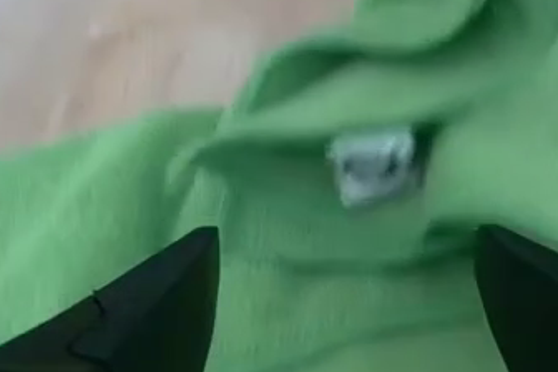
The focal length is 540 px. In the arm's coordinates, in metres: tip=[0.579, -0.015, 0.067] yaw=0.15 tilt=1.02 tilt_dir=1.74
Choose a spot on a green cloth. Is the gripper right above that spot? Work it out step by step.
Green cloth: at (357, 369)
Going straight down, the gripper lands at: (346, 330)
Offset right in the picture ≈ 0.002 m
Offset up in the picture ≈ -0.010 m
Picture right, in the arm's axes = (cos(yaw), sin(yaw)) = (cos(0.15), sin(0.15)) = (0.989, 0.149)
Picture up, in the arm's axes = (-sin(yaw), cos(yaw)) = (-0.149, 0.989)
Move = offset right × picture right + offset up × picture up = 0.002 × (0.989, 0.149) + (-0.010) × (-0.149, 0.989) = (0.003, -0.010) m
Goal = tip + move = (0.579, -0.015) + (0.003, -0.010) = (0.582, -0.025) m
Distance to move = √(0.003² + (-0.010)²) = 0.010 m
Lined up (within 0.02 m)? 0.010 < 0.02, so yes
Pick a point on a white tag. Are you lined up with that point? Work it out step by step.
White tag: at (372, 155)
Going straight down, the gripper lands at: (346, 330)
Offset right in the picture ≈ 0.008 m
Offset up in the picture ≈ 0.034 m
Picture right, in the arm's axes = (cos(yaw), sin(yaw)) = (cos(0.15), sin(0.15)) = (0.989, 0.149)
Picture up, in the arm's axes = (-sin(yaw), cos(yaw)) = (-0.149, 0.989)
Move = offset right × picture right + offset up × picture up = 0.008 × (0.989, 0.149) + 0.034 × (-0.149, 0.989) = (0.003, 0.035) m
Goal = tip + move = (0.579, -0.015) + (0.003, 0.035) = (0.582, 0.020) m
Distance to move = √(0.003² + 0.035²) = 0.035 m
Lined up (within 0.02 m)? 0.035 ≥ 0.02, so no
